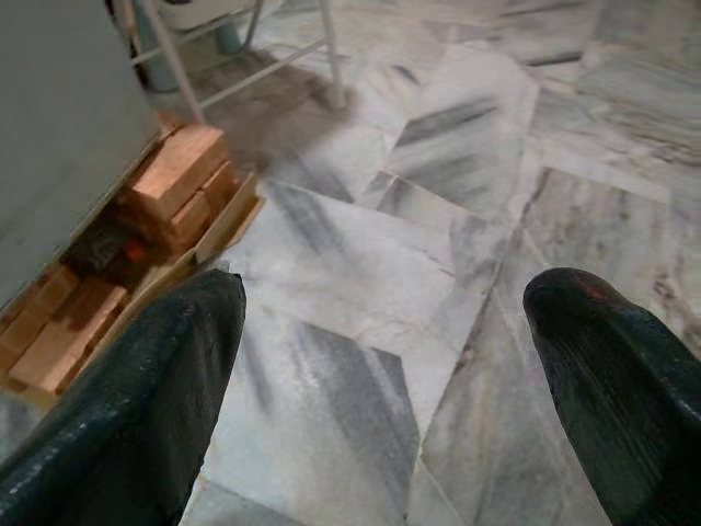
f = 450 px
Q: The point at (343, 199) vs the point at (179, 64): is the first one nearer the camera? Yes or no?
A: No.
Q: How much farther than the point at (222, 151) is the point at (538, 161) from the camera? Use centimetres. Just the number.
A: 23.7
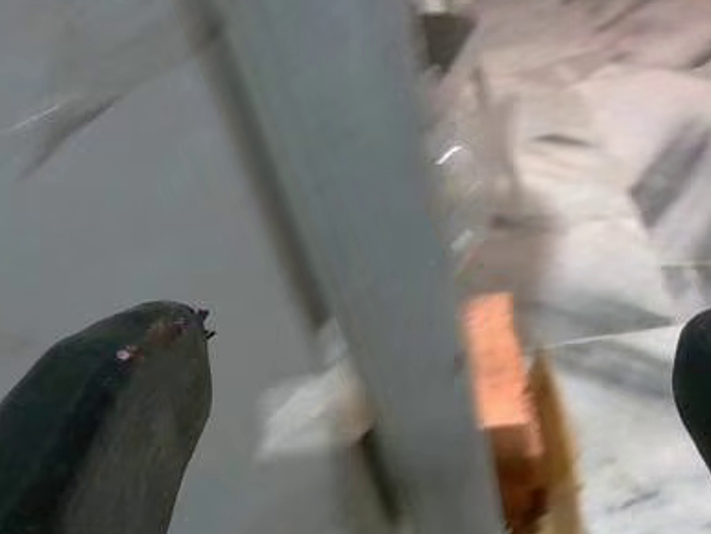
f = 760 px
Q: The point at (575, 344) vs the point at (386, 132): is the first one nearer the camera? Yes or no?
A: No.
Q: How much farther than the point at (111, 322) is the point at (255, 146) from the camera? Use centimetres. Just the number.
A: 8.9
